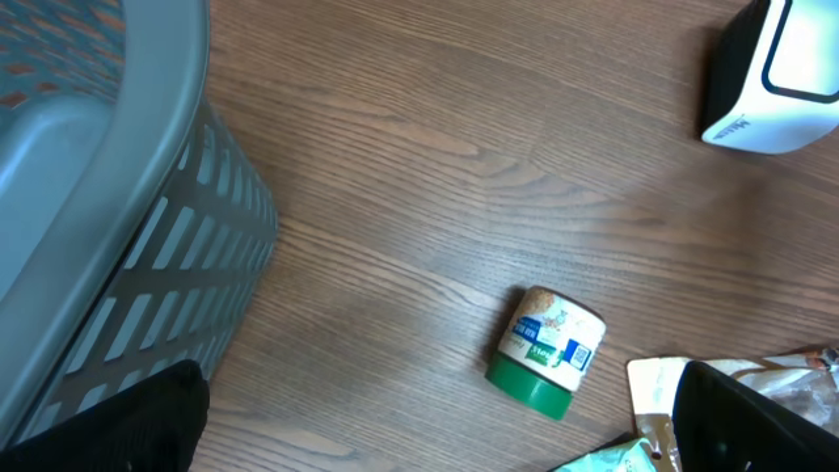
the grey slatted basket seen at (93, 197) in-plane end effector correction	left by 3.0 inches and up by 1.4 inches
the grey slatted basket seen at (93, 197) depth (from camera)	3.9 inches
